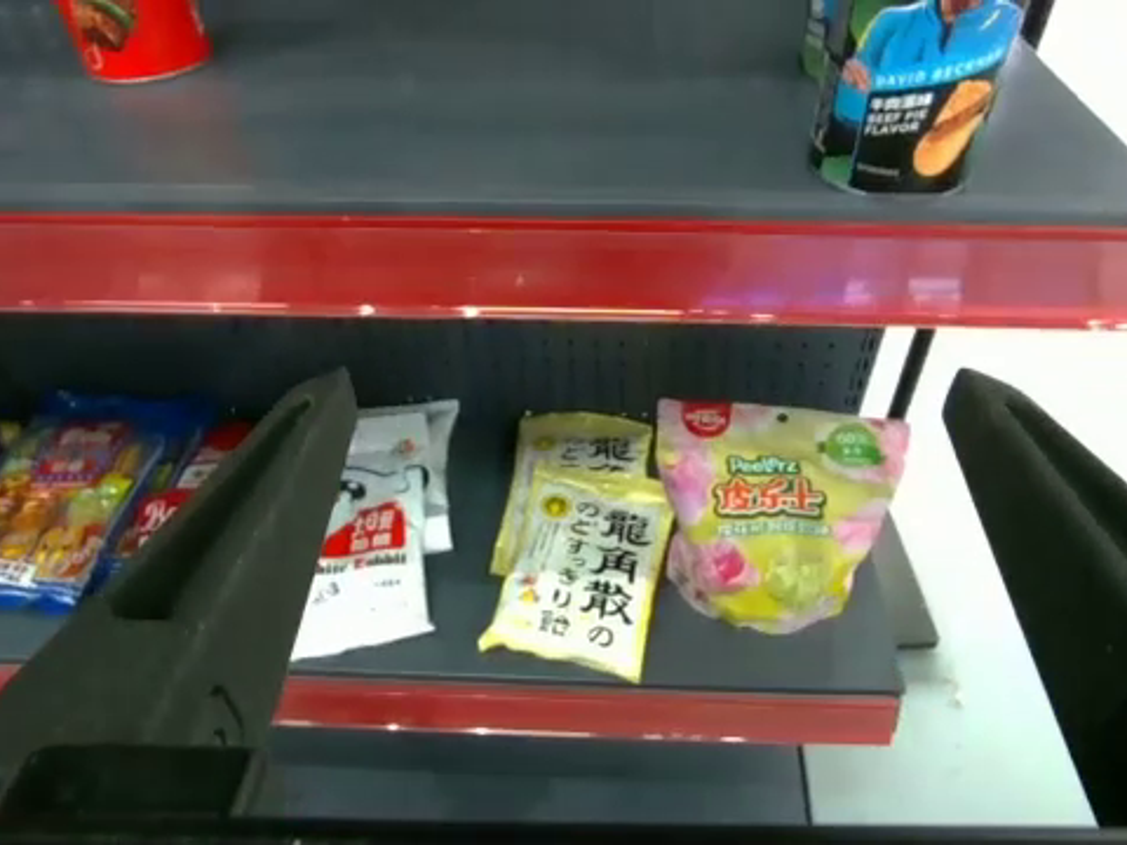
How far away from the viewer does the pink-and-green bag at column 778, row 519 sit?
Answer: 0.583 m
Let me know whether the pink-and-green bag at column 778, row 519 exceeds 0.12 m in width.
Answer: Yes
